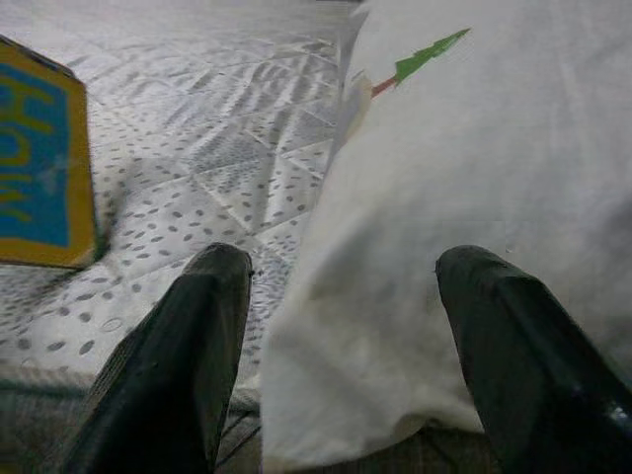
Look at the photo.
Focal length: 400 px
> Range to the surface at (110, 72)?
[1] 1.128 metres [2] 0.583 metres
2
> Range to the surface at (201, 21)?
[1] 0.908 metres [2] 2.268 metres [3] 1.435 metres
1
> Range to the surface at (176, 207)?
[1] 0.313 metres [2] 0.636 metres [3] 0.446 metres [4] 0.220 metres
1
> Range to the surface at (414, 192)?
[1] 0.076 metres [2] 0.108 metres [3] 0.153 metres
3
